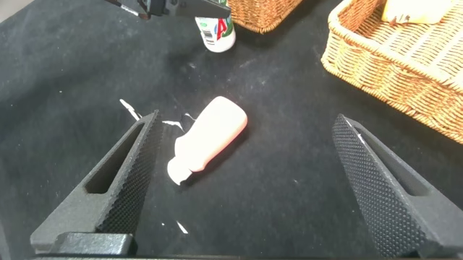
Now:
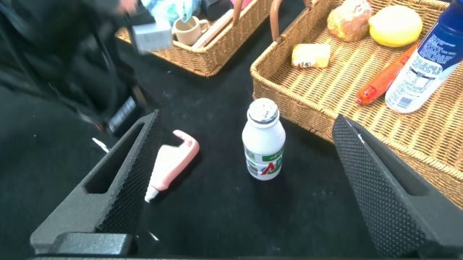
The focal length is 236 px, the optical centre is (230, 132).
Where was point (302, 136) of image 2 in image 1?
[394, 120]
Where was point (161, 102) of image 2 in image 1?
[202, 61]
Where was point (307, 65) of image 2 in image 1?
[407, 19]
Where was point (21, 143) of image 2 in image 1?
[47, 99]
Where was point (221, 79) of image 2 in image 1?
[279, 36]
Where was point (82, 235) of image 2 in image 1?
on the gripper
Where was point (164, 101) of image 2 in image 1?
[206, 60]
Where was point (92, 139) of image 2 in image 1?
[120, 100]
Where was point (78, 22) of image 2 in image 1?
out of view
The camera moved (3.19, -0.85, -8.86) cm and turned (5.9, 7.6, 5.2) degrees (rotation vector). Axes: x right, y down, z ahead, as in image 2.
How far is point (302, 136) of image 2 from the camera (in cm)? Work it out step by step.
Match in image 1: (394, 120)
Lens distortion: small
Corrected for the turn = (394, 120) rotated by (-5.9, -7.6, -5.2) degrees = (350, 132)
Parallax in x = 350 − 302 = 48 px
Pixels from centre = 350 − 230 = 120 px
Depth = (focal length × move right − pixels from centre × move ahead) / parallax = (236 × 3.19 − 120 × (-8.86)) / 48 = (752.84 − (-1063.2)) / 48 = 1816.04 / 48 = 37.8 cm
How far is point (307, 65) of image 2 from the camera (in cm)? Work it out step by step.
Match in image 1: (407, 19)
Lens distortion: small
Corrected for the turn = (407, 19) rotated by (-5.9, -7.6, -5.2) degrees = (348, 43)
Parallax in x = 348 − 307 = 41 px
Pixels from centre = 348 − 230 = 118 px
Depth = (focal length × move right − pixels from centre × move ahead) / parallax = (236 × 3.19 − 118 × (-8.86)) / 41 = (752.84 − (-1045.48)) / 41 = 1798.32 / 41 = 43.9 cm
